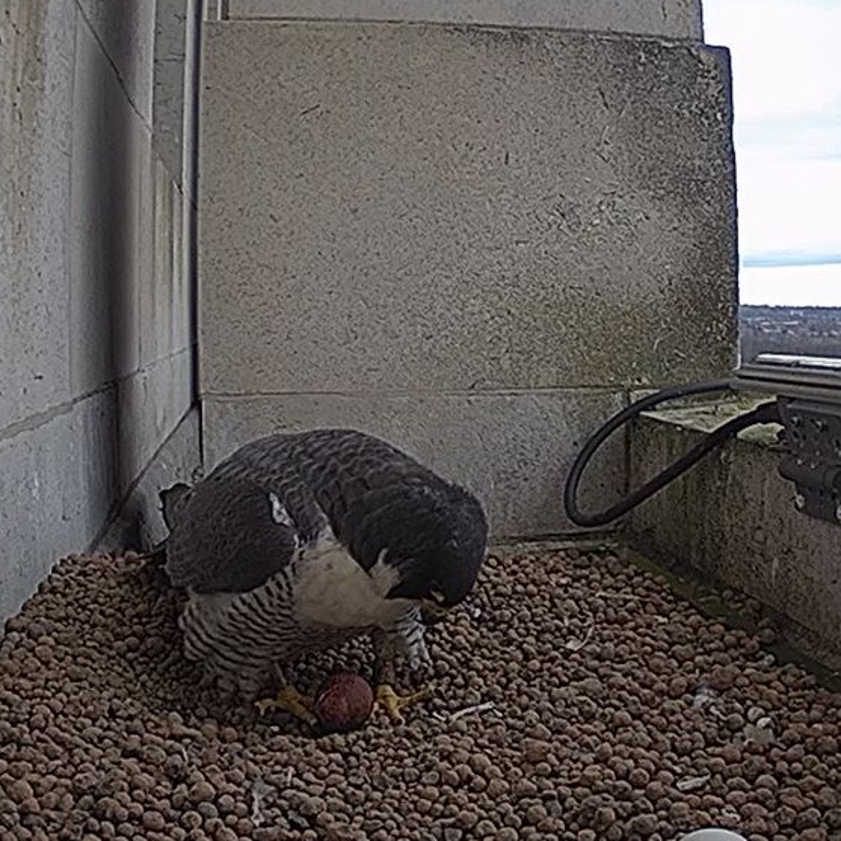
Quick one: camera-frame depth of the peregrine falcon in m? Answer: 1.58m
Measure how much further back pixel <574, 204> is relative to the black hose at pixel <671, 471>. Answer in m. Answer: 0.51m
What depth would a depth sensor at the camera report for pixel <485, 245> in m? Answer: 2.66m
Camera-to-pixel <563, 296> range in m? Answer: 2.68m
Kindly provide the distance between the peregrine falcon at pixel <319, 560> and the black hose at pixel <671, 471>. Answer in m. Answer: 0.74m
